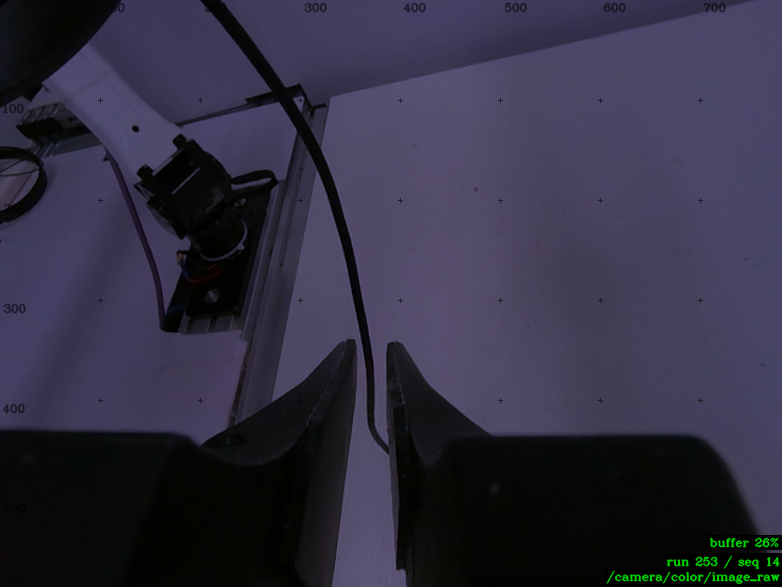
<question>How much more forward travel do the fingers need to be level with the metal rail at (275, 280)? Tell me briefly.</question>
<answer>Approx. 11.5 inches.</answer>
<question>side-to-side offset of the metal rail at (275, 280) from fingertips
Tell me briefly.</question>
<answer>About 5.2 inches to the left.</answer>
